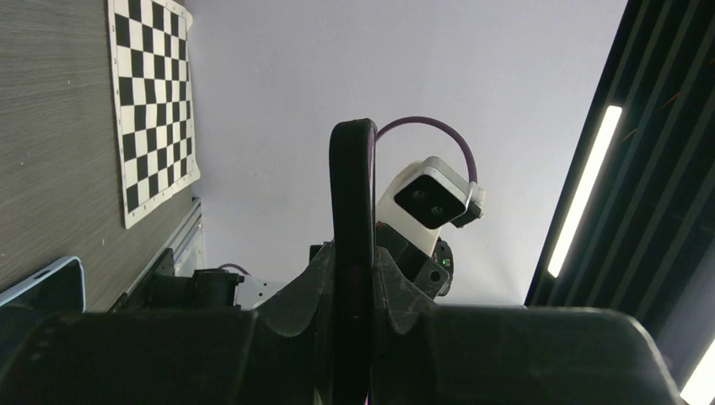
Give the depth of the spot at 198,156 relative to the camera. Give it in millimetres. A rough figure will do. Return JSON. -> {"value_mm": 829}
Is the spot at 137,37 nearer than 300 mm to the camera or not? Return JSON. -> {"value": false}
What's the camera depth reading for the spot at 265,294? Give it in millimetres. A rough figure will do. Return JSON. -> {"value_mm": 599}
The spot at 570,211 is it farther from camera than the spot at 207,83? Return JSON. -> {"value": true}
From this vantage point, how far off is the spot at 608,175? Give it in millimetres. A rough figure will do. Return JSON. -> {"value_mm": 2261}
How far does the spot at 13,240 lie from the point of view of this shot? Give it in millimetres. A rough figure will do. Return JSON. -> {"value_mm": 313}
